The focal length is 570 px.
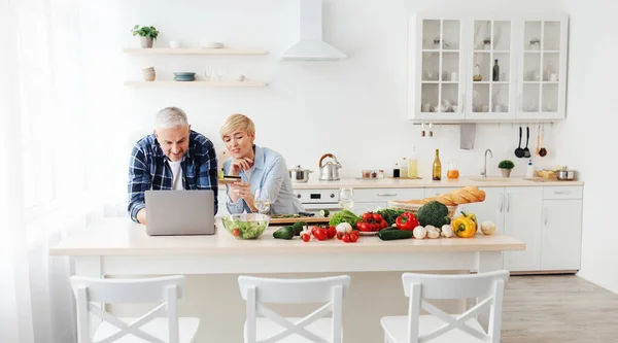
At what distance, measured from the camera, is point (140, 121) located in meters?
5.62

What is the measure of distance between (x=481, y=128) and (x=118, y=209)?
370 cm

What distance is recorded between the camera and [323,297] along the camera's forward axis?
2.18 meters

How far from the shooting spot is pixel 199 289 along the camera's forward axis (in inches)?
117

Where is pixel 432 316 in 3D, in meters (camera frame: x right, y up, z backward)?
(0.59, -0.70, -2.75)

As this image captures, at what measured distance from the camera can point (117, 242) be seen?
9.07 feet

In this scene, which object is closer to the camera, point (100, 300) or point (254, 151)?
point (100, 300)

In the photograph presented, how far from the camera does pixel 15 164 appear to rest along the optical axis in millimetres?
3012

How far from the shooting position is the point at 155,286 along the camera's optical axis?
2176 mm

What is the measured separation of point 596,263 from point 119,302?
181 inches

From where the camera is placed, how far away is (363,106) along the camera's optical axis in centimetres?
588

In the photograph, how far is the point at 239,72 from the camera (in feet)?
18.7

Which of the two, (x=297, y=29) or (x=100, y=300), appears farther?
(x=297, y=29)

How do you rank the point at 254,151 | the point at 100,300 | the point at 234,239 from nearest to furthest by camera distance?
the point at 100,300 → the point at 234,239 → the point at 254,151

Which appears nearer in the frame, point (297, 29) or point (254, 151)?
point (254, 151)

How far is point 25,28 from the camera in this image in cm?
358

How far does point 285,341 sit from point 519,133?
4.41 metres

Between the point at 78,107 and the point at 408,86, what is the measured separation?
311cm

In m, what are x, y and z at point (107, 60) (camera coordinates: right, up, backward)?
(-1.94, 1.07, -5.54)

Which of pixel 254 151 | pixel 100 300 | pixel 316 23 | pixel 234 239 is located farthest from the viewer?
pixel 316 23

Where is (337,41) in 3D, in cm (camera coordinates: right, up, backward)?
(29, 131, -578)

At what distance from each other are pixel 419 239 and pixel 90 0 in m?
4.15

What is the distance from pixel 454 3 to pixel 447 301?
12.5ft
